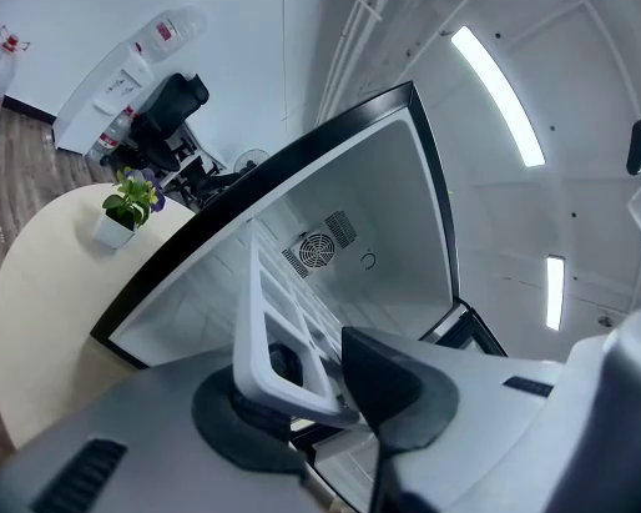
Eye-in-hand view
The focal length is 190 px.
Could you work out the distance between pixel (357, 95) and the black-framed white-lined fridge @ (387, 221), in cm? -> It's about 375.7 centimetres.
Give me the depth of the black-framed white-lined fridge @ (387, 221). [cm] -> Maybe 35.3 centimetres.
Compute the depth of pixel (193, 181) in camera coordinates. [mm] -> It's 1909 millimetres away.
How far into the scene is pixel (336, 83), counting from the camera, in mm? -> Around 2142 millimetres.
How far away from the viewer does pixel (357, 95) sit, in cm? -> The camera is 271.8 centimetres from pixel (357, 95).
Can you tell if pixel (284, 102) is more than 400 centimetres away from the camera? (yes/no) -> No
